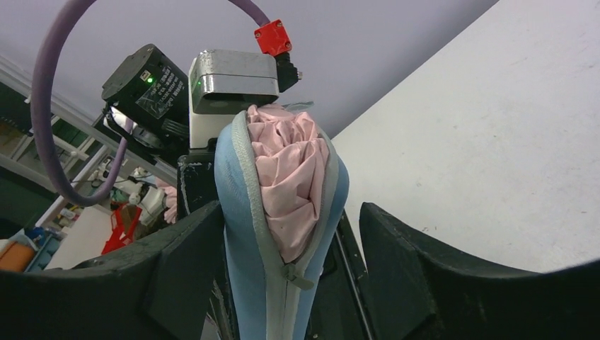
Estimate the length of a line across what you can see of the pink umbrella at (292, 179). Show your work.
Real size ≈ 2.7 cm
Endpoints: (260, 186), (324, 173)
Apparent size = √((324 − 260)² + (186 − 173)²) = 65 px
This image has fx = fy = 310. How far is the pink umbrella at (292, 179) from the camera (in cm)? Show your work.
Distance = focal length × real size ÷ apparent size = 310 × 2.7 ÷ 65 = 12.9 cm
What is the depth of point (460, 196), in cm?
43.9
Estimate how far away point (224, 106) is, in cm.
17.0
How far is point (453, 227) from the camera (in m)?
0.419
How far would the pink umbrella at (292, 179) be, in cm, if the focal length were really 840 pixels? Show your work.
Distance = focal length × real size ÷ apparent size = 840 × 2.7 ÷ 65 = 34.9 cm
